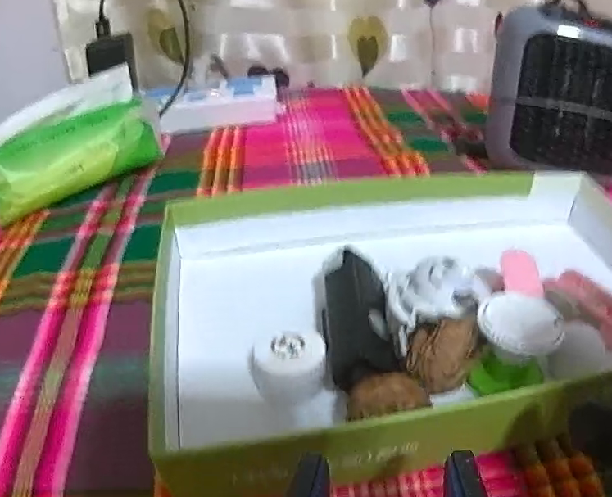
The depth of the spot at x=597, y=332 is 19.5 cm.
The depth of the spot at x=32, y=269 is 26.8 cm.
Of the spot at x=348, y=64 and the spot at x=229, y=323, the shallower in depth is the spot at x=229, y=323.
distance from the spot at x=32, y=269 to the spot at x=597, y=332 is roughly 30.2 cm
